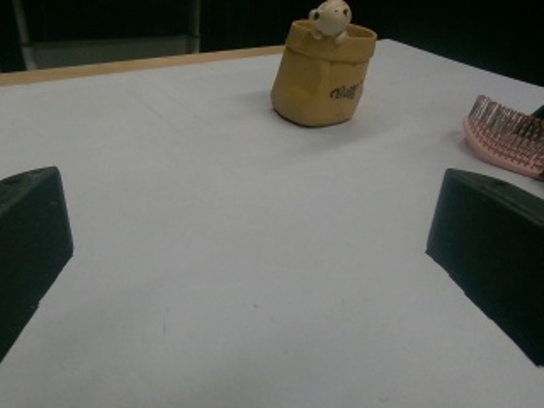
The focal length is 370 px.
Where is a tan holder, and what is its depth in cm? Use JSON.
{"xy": [317, 89], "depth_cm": 31.6}
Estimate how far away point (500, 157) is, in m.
0.308
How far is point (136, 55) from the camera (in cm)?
180.8
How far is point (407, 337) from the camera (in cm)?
16.6
